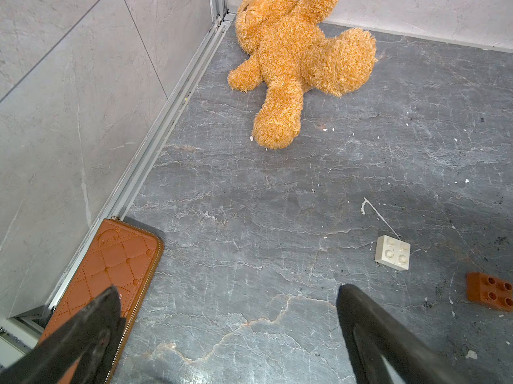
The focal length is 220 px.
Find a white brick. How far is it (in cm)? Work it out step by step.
Position in the image: (392, 253)
Edges: (388, 266), (398, 239)
Size in pixels = √((398 - 388)² + (266 - 239)²) = 29 px
True size ≈ 3.6 cm
Depth = focal length × true size / size in pixels = 220 × 3.6 / 29 = 27.3 cm
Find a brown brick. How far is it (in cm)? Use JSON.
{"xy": [490, 291], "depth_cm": 25.6}
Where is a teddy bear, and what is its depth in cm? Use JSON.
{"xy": [295, 58], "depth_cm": 35.8}
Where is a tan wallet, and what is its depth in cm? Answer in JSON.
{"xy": [111, 262], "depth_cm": 29.9}
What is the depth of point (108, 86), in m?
0.35
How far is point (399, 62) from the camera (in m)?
0.43
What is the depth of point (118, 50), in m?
0.35
